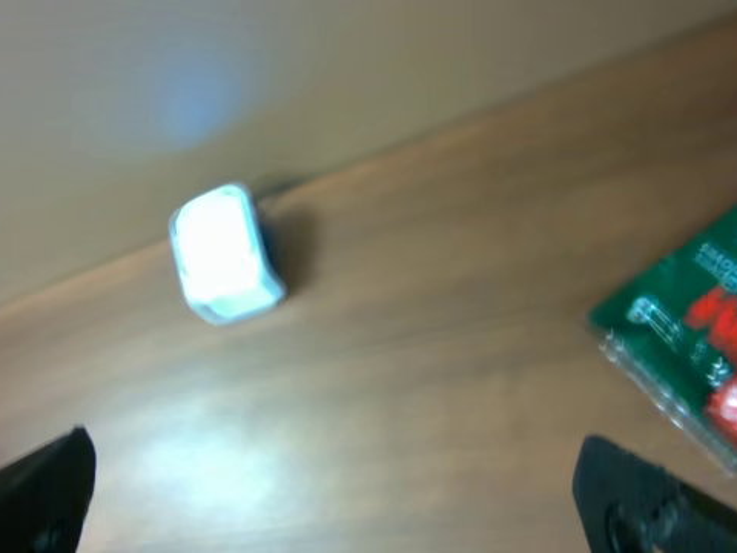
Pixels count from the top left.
**Question:** How far across, left or right, is the mint-green packet seen at 679,354 from the jaws?
a: 259 mm left
b: 259 mm right
**Answer:** b

